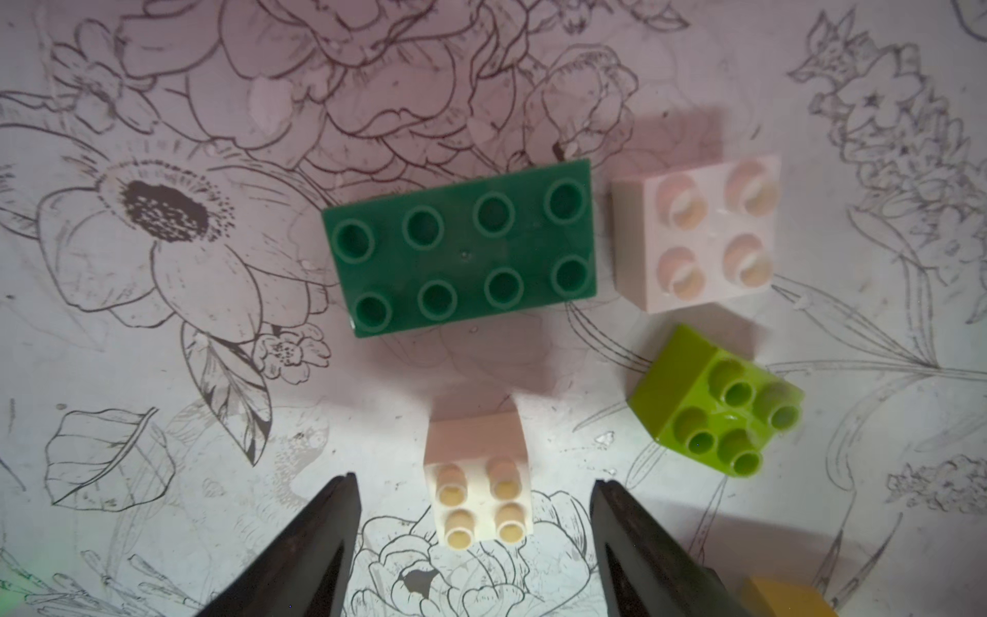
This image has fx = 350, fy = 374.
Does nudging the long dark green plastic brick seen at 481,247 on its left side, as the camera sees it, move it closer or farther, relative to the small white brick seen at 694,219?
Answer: closer
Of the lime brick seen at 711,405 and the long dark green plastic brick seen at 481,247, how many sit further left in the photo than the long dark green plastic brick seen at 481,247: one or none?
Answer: none
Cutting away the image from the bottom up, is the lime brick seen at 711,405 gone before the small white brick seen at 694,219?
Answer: yes
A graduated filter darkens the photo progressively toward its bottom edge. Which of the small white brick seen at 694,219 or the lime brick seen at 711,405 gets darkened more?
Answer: the lime brick
